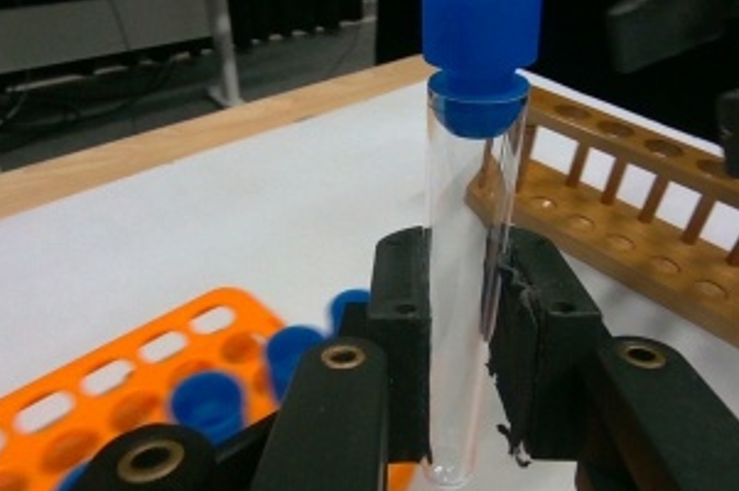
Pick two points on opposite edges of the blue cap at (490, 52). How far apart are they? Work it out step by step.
Real size: about 1.3 cm
Opposite edges: (425, 52), (536, 52)
Apparent size = 536 - 425 = 111 px
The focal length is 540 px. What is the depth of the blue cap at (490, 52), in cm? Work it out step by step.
Depth = focal length * real size / apparent size = 540 * 1.3 / 111 = 6.3 cm
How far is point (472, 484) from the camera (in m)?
0.229
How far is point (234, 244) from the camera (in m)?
0.341
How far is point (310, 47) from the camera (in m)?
2.359
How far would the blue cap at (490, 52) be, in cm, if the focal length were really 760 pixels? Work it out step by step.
Depth = focal length * real size / apparent size = 760 * 1.3 / 111 = 8.9 cm
